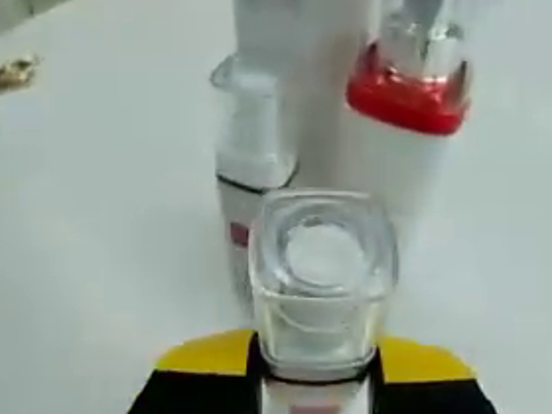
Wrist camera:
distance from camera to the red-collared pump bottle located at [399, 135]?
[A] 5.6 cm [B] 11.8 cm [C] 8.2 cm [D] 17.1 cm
[B]
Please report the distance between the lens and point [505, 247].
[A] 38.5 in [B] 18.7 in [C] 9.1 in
[C]
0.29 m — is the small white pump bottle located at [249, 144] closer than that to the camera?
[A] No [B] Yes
[B]
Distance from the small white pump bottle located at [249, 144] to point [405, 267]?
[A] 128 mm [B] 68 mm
[A]
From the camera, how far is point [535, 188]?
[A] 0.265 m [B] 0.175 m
[A]
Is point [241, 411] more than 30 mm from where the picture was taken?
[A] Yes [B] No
[A]
